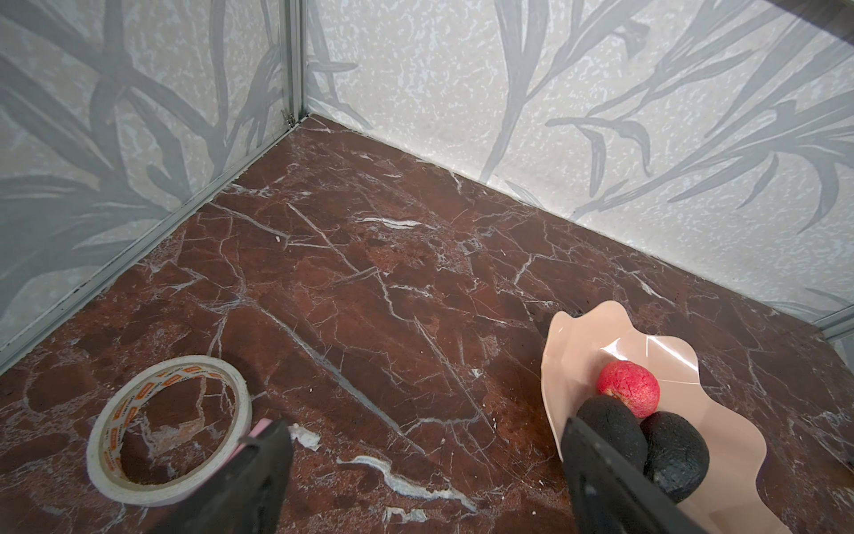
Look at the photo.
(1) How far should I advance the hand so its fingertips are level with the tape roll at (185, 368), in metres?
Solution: 0.12 m along the approach axis.
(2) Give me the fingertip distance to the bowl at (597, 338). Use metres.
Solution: Close to 0.35 m.
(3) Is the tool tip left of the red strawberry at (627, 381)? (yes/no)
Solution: yes
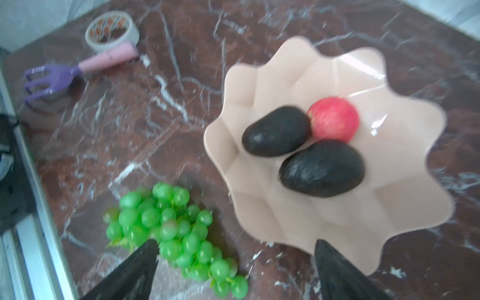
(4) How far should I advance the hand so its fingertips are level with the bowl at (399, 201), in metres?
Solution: 0.07 m along the approach axis.
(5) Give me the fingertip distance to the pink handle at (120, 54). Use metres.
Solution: Close to 0.37 m.
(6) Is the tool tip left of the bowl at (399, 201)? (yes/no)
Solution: yes
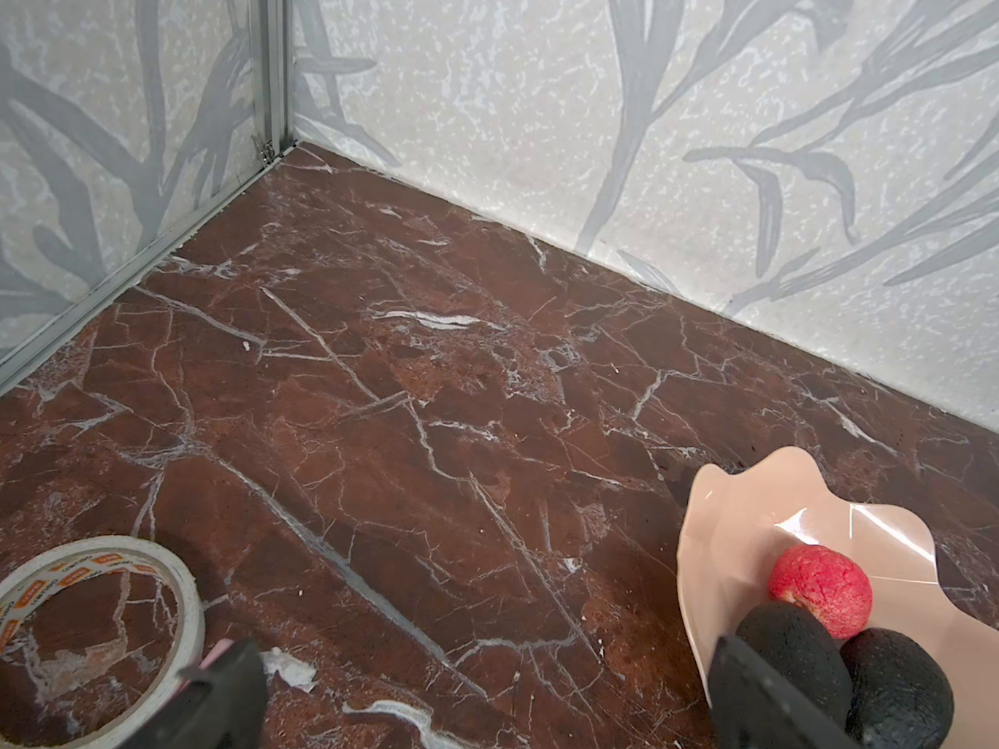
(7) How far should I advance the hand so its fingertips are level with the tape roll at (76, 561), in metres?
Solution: 0.12 m along the approach axis.
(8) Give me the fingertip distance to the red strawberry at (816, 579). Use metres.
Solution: Close to 0.32 m.
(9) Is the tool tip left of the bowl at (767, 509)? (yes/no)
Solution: yes
